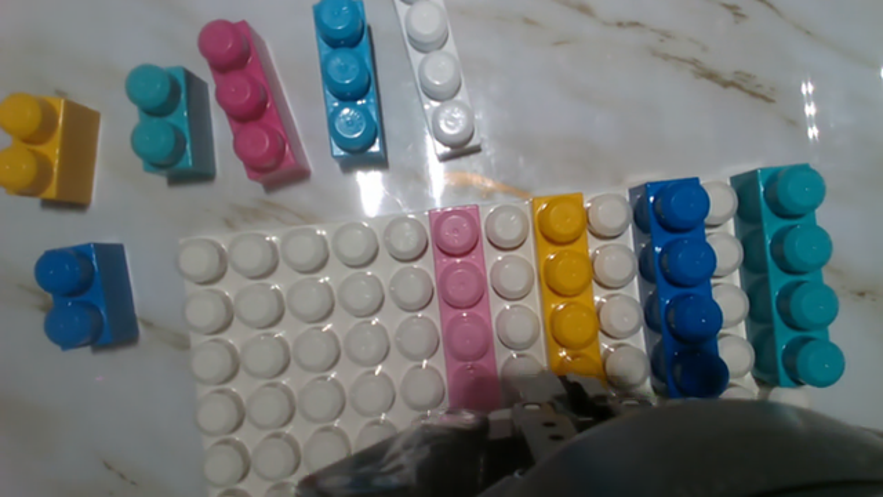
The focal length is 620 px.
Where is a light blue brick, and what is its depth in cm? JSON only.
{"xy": [345, 76], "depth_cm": 36.6}
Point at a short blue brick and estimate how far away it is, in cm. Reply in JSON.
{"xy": [83, 298], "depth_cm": 38.2}
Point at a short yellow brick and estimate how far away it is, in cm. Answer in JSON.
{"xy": [40, 145], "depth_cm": 38.6}
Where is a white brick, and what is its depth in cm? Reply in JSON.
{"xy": [438, 69], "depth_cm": 38.6}
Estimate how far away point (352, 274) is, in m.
0.390
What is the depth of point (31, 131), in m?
0.373
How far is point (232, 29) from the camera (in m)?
0.369
